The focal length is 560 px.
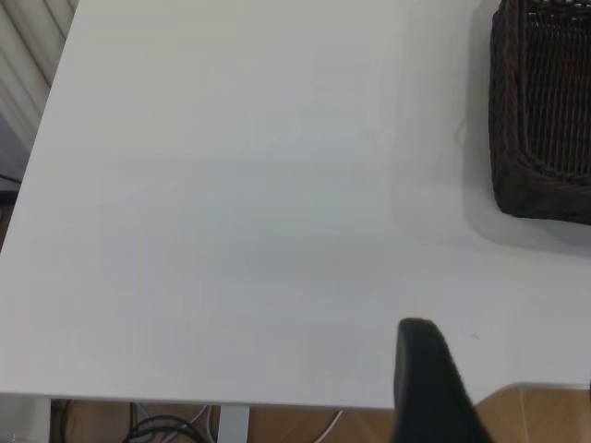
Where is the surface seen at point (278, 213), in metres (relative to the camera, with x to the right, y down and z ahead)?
(-0.022, -0.014, 0.527)

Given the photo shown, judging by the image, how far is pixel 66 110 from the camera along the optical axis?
58.4 centimetres

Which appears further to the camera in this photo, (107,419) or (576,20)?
(107,419)

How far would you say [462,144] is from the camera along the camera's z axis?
1.831ft

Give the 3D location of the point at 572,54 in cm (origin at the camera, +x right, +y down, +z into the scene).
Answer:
(28.4, -18.2, 60.0)

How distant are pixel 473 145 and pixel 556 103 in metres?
0.097

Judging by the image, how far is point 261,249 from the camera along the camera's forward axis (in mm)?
510

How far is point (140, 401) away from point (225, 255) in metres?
0.140

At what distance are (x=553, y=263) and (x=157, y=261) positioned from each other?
35.0 centimetres

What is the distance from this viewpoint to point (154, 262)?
0.506m

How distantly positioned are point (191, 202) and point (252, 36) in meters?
0.214

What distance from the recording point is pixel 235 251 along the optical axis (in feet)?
1.674

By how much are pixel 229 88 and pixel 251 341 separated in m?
0.273

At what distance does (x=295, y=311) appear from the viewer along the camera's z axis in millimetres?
484

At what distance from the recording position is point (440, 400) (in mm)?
92

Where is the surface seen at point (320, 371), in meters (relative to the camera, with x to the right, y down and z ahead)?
(0.016, 0.117, 0.460)

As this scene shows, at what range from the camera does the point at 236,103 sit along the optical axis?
0.585 meters

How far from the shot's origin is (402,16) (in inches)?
25.03

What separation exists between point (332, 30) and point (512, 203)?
27.9 centimetres

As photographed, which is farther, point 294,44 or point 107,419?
point 107,419
